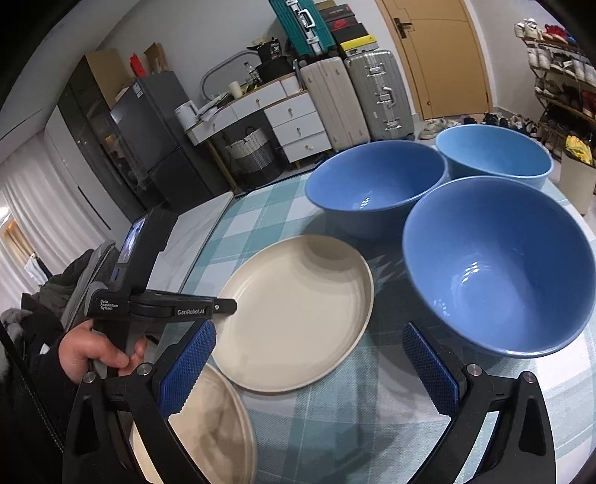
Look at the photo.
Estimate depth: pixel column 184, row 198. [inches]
Depth: 72 in.
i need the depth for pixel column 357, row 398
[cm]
Estimated at 16 cm.
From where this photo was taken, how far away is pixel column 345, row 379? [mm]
About 174 mm from the camera.
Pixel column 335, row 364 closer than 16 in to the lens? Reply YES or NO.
YES
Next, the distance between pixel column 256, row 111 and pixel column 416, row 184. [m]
It comes to 1.49 m.
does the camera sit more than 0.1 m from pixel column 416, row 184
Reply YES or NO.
YES
